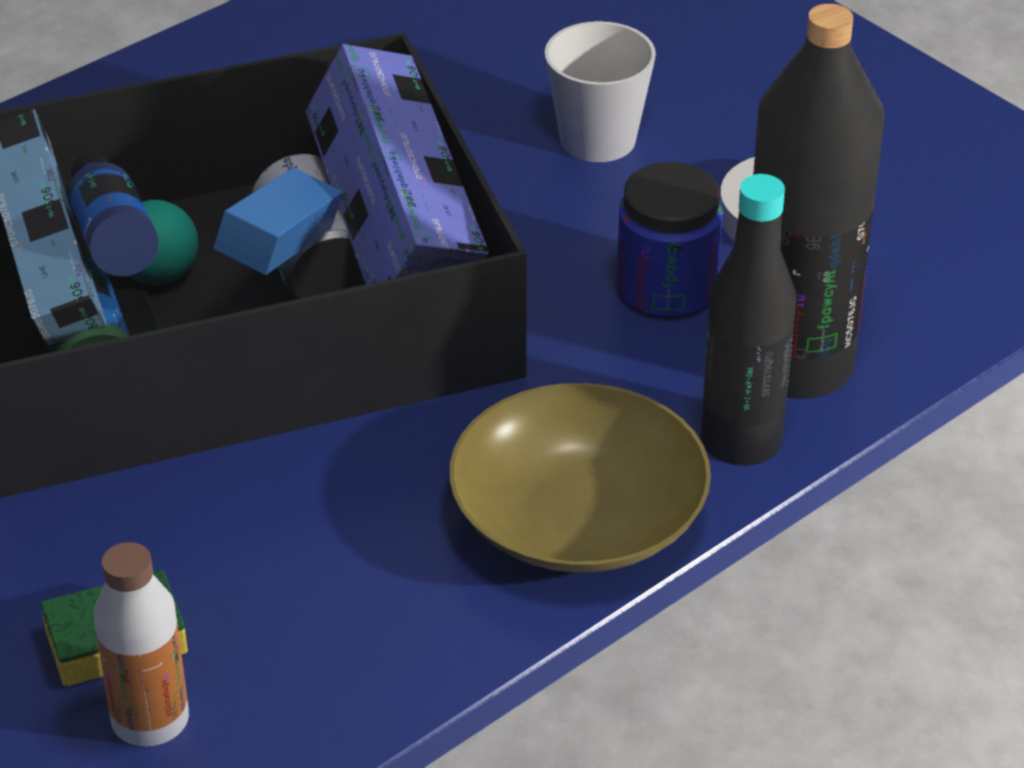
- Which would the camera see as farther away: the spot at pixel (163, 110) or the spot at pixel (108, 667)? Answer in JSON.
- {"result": "spot at pixel (163, 110)"}
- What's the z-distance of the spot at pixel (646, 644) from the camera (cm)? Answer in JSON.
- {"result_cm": 269}
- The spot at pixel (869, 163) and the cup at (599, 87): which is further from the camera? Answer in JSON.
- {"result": "cup at (599, 87)"}
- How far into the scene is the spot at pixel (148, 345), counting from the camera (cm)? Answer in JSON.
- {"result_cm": 174}
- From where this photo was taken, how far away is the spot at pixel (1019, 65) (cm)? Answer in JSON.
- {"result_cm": 350}
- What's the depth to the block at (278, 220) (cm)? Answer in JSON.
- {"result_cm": 180}
